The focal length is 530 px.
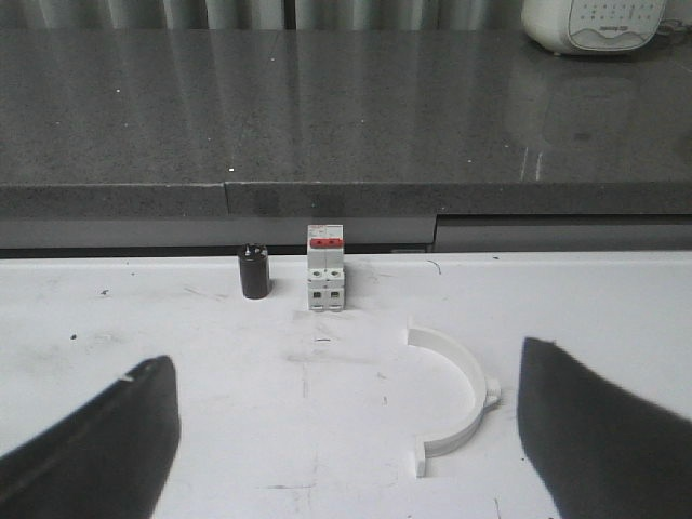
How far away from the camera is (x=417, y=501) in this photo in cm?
37.6

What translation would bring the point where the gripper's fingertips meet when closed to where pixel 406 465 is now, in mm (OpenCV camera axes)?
(44, 131, 282)

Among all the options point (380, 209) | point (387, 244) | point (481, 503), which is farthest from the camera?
point (387, 244)

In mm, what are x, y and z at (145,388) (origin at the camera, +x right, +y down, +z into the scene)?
(-36, 26, 99)

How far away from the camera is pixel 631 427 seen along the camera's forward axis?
8.0 cm

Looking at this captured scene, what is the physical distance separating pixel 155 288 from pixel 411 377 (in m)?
0.282

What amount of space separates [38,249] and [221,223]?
0.208 meters

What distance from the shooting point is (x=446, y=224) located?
1.975 feet

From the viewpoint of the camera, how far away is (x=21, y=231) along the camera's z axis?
0.584 metres

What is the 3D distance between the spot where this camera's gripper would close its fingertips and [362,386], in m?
0.353

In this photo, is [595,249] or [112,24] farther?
[112,24]

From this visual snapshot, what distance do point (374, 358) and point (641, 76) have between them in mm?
669

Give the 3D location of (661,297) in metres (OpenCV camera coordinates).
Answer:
(0.329, 0.053, 0.555)

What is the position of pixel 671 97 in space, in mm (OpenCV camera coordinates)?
(462, -209, 754)

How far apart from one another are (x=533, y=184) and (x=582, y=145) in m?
0.120

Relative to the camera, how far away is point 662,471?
0.070 m

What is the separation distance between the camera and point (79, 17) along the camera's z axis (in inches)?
41.53

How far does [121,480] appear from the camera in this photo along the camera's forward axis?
0.296 feet

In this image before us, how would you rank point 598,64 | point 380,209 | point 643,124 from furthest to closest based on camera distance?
point 598,64, point 643,124, point 380,209

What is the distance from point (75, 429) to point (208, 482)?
0.338 metres

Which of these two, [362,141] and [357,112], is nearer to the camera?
[362,141]

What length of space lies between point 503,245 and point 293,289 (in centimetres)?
25.1

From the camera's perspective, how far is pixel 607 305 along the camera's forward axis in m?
0.545

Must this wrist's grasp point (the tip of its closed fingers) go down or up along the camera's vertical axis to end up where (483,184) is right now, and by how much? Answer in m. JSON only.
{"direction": "up", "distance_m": 0.097}

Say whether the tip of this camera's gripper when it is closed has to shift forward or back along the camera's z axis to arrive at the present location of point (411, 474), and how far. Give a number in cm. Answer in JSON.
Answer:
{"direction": "forward", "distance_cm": 27.6}

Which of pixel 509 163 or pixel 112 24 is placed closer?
pixel 509 163

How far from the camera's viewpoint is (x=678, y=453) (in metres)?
0.073
